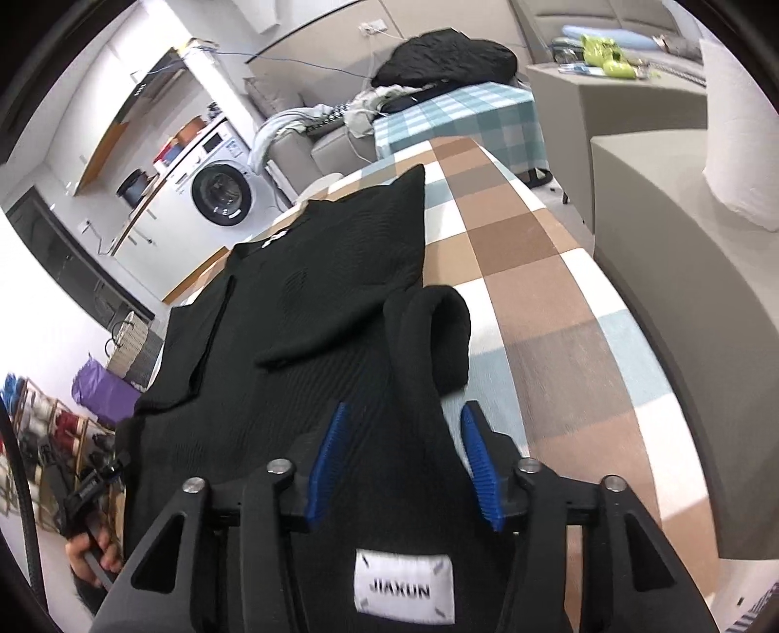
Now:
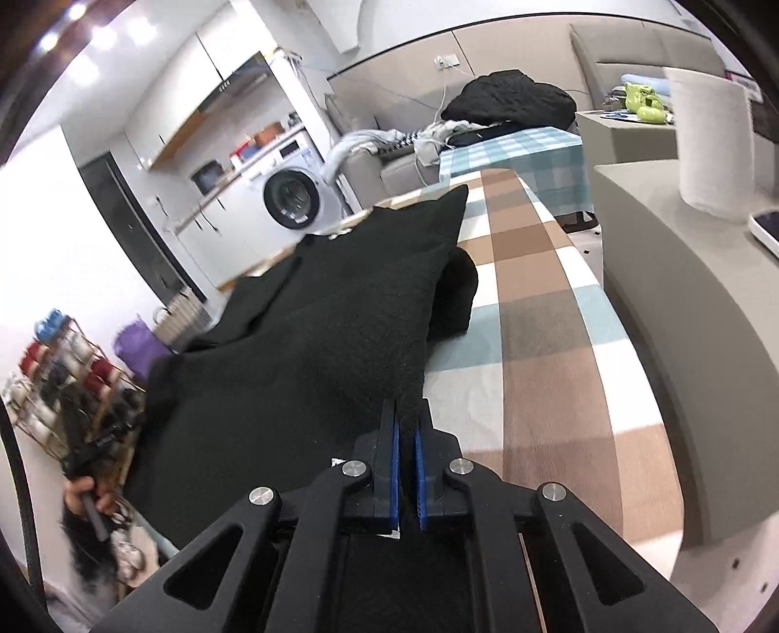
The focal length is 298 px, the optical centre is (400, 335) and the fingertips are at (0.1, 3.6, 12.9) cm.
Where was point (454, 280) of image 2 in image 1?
[445, 318]
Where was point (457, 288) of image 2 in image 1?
[450, 325]
